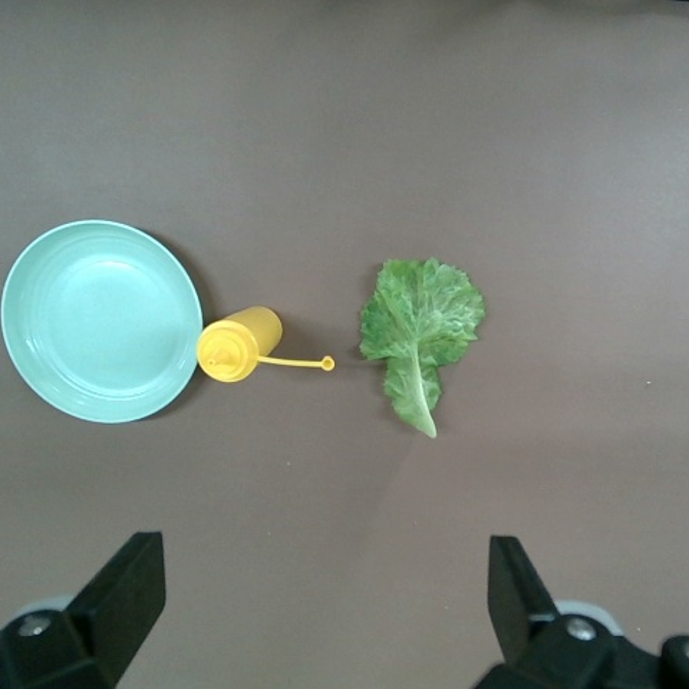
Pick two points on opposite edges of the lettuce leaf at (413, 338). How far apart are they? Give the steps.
True span ≈ 13.9 cm
Edge pixels: (389, 395), (445, 265)
Span in the image = √((445 - 389)² + (395 - 265)²) = 142 px
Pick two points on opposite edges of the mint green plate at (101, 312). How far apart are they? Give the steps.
True span ≈ 19.8 cm
Edge pixels: (85, 418), (116, 223)
Span in the image = √((116 - 85)² + (418 - 223)²) = 197 px
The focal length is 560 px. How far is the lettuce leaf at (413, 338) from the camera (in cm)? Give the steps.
Depth = focal length · true span / span in the image = 560 · 13.9 / 142 = 54.8 cm
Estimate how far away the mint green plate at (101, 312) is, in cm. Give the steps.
Depth = focal length · true span / span in the image = 560 · 19.8 / 197 = 56.3 cm
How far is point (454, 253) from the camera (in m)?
0.546
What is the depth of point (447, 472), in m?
0.583
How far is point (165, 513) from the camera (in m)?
0.595
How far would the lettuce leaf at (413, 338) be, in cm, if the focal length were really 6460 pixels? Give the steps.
Depth = focal length · true span / span in the image = 6460 · 13.9 / 142 = 632.4 cm
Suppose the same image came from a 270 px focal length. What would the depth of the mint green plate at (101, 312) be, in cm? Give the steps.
Depth = focal length · true span / span in the image = 270 · 19.8 / 197 = 27.1 cm
